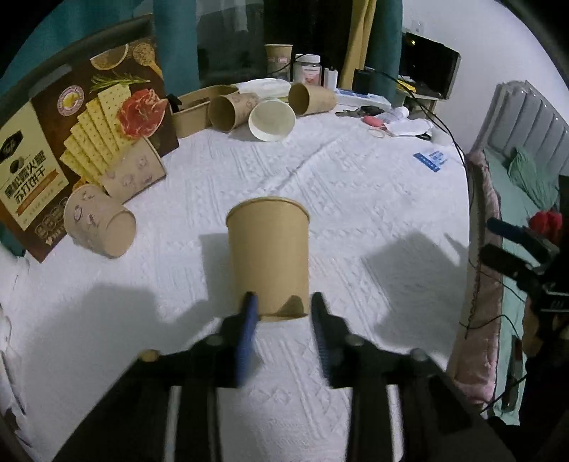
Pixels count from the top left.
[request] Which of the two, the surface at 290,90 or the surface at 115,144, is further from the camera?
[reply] the surface at 290,90
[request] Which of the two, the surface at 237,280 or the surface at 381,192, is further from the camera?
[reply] the surface at 381,192
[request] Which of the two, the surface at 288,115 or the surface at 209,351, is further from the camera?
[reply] the surface at 288,115
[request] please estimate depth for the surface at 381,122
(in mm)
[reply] 388mm
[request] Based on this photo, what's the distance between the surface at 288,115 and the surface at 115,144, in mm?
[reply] 274mm
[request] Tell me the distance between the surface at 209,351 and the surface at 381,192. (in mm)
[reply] 281mm
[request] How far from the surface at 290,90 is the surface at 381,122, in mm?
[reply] 208mm
